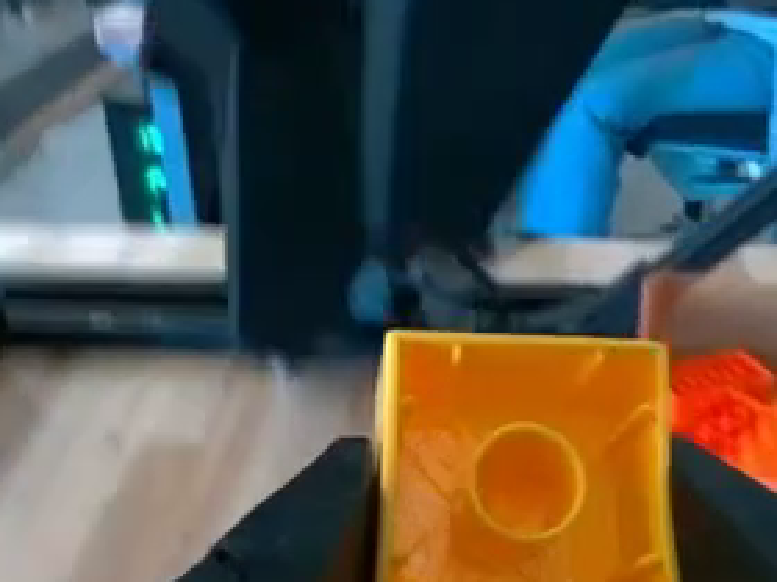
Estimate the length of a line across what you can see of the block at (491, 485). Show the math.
Real size ≈ 3.1 cm
Edges: (377, 483), (666, 489)
Size in pixels = √((666 − 377)² + (489 − 483)²) = 289 px
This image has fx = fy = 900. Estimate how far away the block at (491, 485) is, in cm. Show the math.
Distance = focal length × real size / size in pixels = 900 × 3.1 / 289 = 9.7 cm
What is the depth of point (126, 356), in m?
0.577
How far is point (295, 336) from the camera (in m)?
0.533
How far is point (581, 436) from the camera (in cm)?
9.9
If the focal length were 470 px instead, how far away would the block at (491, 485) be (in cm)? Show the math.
Distance = focal length × real size / size in pixels = 470 × 3.1 / 289 = 5.0 cm
